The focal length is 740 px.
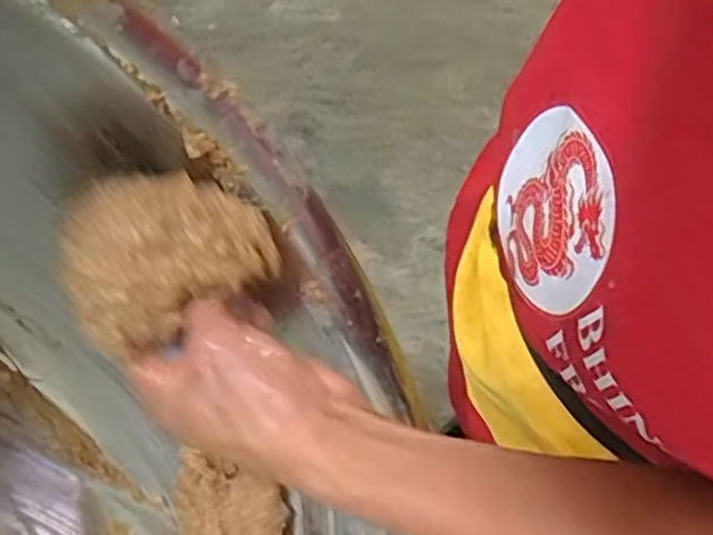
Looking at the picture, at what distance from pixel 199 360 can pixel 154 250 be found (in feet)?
0.175

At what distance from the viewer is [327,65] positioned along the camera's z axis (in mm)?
1760

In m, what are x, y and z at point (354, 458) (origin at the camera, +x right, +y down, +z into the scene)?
(-0.001, 0.083, 0.320)

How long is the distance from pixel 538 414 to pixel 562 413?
17 mm

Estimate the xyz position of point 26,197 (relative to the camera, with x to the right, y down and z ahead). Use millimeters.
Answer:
(-171, -36, 389)

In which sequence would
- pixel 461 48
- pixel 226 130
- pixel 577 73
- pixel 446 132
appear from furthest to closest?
1. pixel 461 48
2. pixel 446 132
3. pixel 226 130
4. pixel 577 73

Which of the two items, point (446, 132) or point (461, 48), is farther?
point (461, 48)

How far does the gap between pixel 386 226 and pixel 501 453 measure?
1225 millimetres

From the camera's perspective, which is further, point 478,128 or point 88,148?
point 478,128

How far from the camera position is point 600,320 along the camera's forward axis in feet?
0.950

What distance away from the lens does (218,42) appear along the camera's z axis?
1886 mm

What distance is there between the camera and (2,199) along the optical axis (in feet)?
1.260

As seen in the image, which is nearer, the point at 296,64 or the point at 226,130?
the point at 226,130

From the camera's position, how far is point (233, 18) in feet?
6.209

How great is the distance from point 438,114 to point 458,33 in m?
0.306

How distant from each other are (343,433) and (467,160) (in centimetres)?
131.8

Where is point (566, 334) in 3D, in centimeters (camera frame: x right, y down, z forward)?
(9.2, 2.9, 32.2)

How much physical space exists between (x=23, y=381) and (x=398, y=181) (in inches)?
47.87

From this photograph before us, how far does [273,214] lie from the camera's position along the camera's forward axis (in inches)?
15.34

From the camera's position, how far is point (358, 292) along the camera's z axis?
0.426 m

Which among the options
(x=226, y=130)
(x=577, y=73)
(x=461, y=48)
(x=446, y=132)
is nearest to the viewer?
(x=577, y=73)

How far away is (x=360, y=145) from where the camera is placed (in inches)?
63.72

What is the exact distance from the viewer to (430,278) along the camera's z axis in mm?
1474
